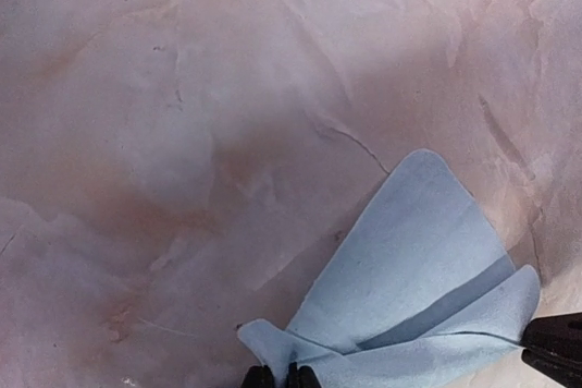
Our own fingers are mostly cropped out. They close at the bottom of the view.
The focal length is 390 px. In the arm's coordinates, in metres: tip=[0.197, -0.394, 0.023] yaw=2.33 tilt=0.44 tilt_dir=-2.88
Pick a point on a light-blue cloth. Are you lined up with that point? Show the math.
Light-blue cloth: pixel (420, 299)
Where the gripper would land: (279, 381)
Error right in the image ~ 0.051 m
Error up in the image ~ 0.012 m
Image right, in the arm's axes = (cos(yaw), sin(yaw)) = (cos(2.33), sin(2.33)) = (-0.688, 0.725)
Image up, in the arm's axes = (-sin(yaw), cos(yaw)) = (-0.725, -0.688)
Move = error right * image right + error up * image up = 0.051 * (-0.688, 0.725) + 0.012 * (-0.725, -0.688) = (-0.044, 0.029) m
Target = tip + move = (0.197, -0.394) + (-0.044, 0.029) = (0.153, -0.365) m
Distance to move = sqrt((-0.044)**2 + 0.029**2) = 0.053 m
Lined up (within 0.02 m)? 0.053 >= 0.02, so no
